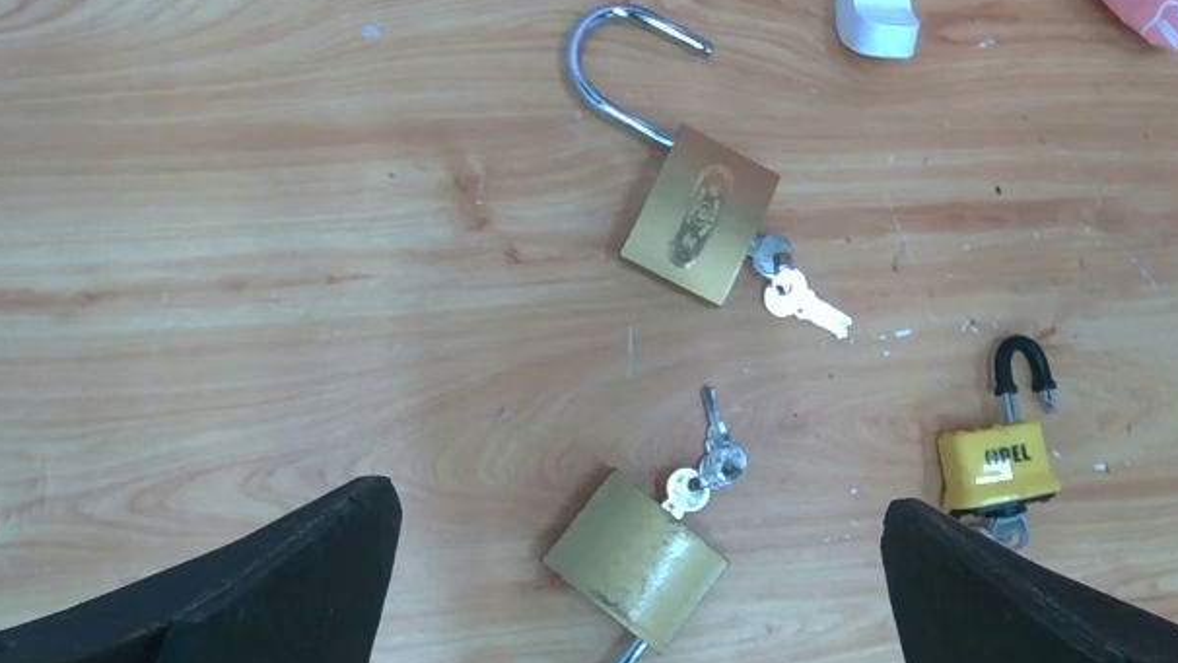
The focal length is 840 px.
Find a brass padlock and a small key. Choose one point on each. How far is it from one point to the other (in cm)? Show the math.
Brass padlock: at (696, 224), depth ≈ 36.5 cm
Small key: at (788, 298), depth ≈ 38.5 cm
Difference across the image ≈ 5.2 cm
Depth difference = 38.5 − 36.5 = 2.0 cm
Straight-line distance = √(difference across the image² + depth difference²) = √(5.2² + 2.0²) = 5.6 cm
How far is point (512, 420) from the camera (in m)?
0.363
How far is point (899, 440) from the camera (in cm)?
39.8
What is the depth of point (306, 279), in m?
0.348
